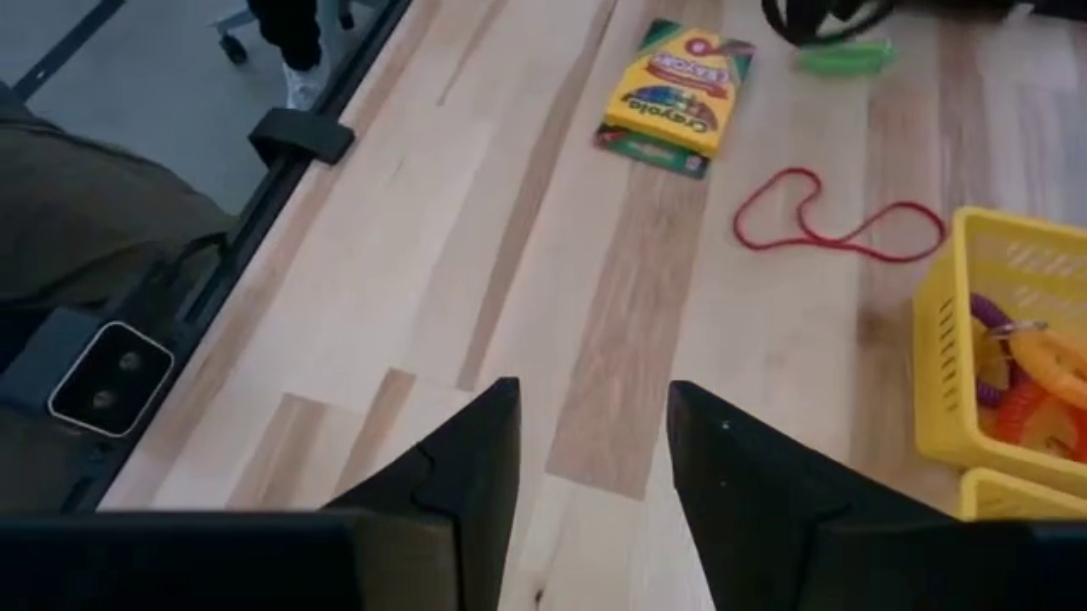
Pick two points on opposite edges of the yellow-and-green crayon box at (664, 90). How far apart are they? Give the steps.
Physical span: about 7.1 cm
Edge pixels: (623, 75), (730, 115)
Span in pixels = sqrt((730 - 623)^2 + (115 - 75)^2) = 114 px
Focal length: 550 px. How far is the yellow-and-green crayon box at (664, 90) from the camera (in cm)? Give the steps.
Depth = focal length * physical span / span in pixels = 550 * 7.1 / 114 = 34.3 cm
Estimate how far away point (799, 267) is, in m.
0.296
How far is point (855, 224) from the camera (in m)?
0.309
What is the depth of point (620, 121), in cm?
33.4
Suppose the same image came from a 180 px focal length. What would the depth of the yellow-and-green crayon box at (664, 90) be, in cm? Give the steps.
Depth = focal length * physical span / span in pixels = 180 * 7.1 / 114 = 11.2 cm
